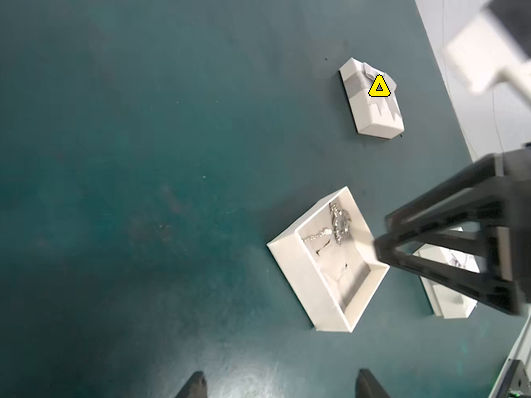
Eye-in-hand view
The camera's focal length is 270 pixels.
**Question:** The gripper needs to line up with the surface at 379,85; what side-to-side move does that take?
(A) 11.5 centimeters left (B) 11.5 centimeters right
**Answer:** B

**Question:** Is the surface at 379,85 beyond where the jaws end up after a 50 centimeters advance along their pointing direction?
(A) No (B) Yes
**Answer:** A

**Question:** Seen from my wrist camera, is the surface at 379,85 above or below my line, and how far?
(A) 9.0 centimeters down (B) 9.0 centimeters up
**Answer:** B

